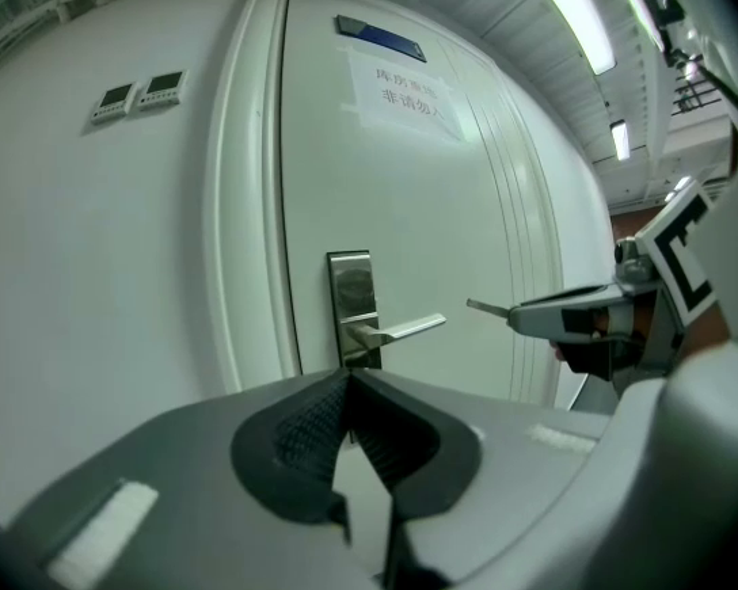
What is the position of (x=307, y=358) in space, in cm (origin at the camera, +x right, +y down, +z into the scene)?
(-8.7, 9.3, 28.2)

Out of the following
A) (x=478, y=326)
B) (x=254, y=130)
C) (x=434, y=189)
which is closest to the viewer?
(x=254, y=130)

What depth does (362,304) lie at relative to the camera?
30.4 cm

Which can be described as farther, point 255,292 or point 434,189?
point 434,189

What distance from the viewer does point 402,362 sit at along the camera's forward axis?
0.348 meters

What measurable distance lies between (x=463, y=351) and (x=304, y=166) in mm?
456

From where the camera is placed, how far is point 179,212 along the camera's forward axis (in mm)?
196

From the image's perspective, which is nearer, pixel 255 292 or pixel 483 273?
pixel 255 292

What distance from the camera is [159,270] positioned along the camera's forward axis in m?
0.191

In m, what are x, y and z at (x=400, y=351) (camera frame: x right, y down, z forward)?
(0.055, 0.097, 0.347)

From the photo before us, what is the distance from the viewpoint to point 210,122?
0.189m

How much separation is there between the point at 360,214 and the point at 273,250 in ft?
0.468

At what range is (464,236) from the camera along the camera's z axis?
0.406 m

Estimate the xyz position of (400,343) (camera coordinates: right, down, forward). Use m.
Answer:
(0.054, 0.083, 0.346)

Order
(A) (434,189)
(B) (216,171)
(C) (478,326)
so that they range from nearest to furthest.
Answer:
(B) (216,171) → (A) (434,189) → (C) (478,326)

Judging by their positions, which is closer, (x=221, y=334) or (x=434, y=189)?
(x=221, y=334)

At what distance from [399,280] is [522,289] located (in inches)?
16.90

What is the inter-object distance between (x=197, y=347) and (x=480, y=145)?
755 millimetres

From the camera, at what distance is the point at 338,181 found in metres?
0.286

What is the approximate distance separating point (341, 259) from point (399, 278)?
10.6 centimetres

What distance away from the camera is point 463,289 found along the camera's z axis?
0.407 meters

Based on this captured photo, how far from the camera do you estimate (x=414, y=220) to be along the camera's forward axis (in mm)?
348

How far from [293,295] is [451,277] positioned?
0.292m
